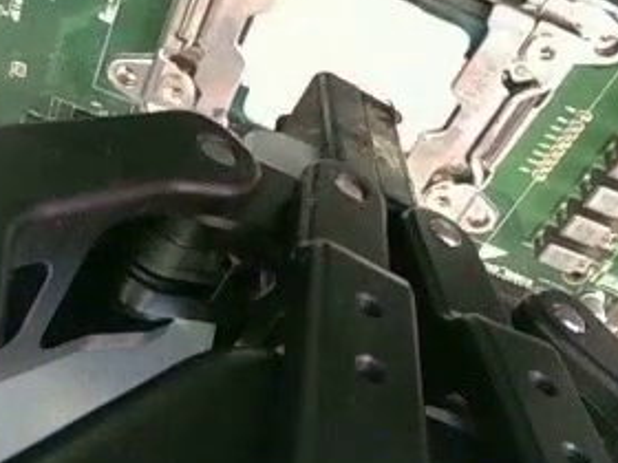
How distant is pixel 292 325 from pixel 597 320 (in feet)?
0.174

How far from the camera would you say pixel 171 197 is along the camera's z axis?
10.0 centimetres

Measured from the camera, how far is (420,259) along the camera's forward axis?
4.66 inches

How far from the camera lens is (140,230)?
0.342ft

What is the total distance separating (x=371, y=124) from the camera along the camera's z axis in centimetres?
14.8

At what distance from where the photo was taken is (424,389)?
10.5 centimetres

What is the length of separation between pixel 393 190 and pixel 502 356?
0.043 m

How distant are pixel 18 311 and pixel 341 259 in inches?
1.39

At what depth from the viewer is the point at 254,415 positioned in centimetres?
8.2

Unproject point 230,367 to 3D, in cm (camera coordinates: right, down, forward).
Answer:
(-0.8, 1.3, 8.7)

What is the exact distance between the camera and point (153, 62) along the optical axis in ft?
0.661

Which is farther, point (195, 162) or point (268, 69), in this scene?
point (268, 69)

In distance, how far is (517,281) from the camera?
0.786 feet

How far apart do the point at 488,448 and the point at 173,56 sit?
13.5 centimetres

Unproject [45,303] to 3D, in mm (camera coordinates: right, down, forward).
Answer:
(-29, 8, 94)

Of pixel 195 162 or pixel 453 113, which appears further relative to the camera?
pixel 453 113

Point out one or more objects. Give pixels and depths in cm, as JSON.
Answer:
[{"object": "cpu", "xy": [352, 45], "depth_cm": 18.8}]
